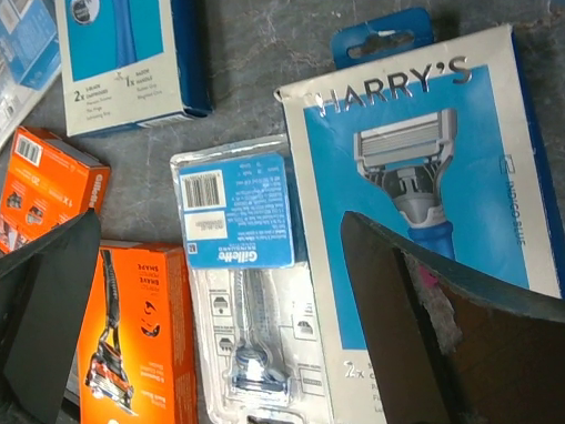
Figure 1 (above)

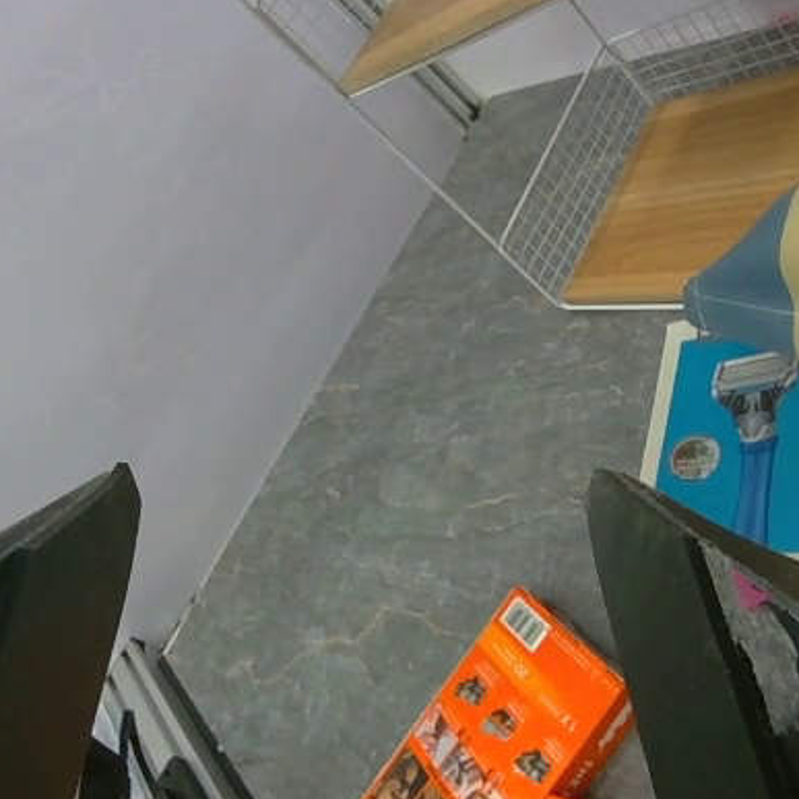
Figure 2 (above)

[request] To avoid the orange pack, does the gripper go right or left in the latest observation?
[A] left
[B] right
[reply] [A]
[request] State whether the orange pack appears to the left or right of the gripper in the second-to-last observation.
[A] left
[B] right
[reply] [A]
